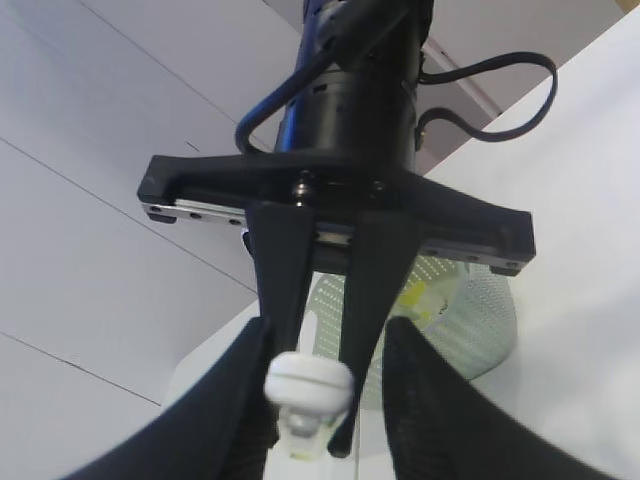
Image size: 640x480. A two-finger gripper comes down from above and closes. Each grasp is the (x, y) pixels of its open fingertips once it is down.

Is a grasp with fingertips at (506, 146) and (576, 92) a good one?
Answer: Yes

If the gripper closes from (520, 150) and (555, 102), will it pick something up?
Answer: Yes

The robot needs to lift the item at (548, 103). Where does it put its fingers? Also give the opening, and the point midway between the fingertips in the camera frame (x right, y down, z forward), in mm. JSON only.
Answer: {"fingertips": [[503, 160], [508, 126]], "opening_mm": 57, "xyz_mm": [216, -94, 578]}

